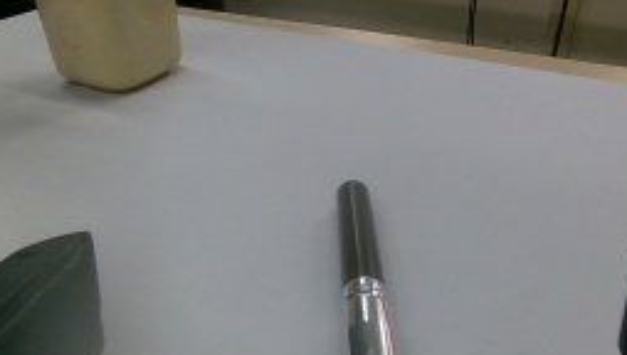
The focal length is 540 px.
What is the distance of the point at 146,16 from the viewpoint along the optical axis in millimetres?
404

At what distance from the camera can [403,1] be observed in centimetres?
155.8

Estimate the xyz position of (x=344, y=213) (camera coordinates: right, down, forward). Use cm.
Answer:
(1.4, 1.7, 24.8)

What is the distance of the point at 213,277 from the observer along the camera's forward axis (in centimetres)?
23.1

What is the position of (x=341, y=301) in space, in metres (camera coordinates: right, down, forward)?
(0.011, 0.051, 0.215)

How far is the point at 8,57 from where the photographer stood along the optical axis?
500mm

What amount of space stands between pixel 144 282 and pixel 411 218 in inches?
5.05

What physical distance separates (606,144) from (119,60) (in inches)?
13.07

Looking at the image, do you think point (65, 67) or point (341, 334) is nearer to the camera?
point (341, 334)

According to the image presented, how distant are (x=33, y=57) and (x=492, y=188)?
42.7 centimetres

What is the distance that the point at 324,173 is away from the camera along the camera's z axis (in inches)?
11.94

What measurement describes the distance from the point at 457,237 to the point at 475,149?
0.090 meters

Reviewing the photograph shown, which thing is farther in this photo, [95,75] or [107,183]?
[95,75]

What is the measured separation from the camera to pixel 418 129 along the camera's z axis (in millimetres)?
346

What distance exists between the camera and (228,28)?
554 mm

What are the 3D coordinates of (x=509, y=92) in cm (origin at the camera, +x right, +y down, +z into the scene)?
(14.2, -6.1, 39.3)

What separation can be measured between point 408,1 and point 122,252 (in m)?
1.454

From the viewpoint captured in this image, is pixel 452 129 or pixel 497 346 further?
pixel 452 129

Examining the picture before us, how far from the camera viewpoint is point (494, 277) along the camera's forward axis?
0.225 meters

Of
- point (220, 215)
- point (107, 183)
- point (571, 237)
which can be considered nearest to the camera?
point (571, 237)

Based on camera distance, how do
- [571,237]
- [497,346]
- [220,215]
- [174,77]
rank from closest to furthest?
[497,346] < [571,237] < [220,215] < [174,77]

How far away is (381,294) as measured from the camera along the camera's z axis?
0.198 m

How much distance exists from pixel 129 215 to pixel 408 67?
264 millimetres
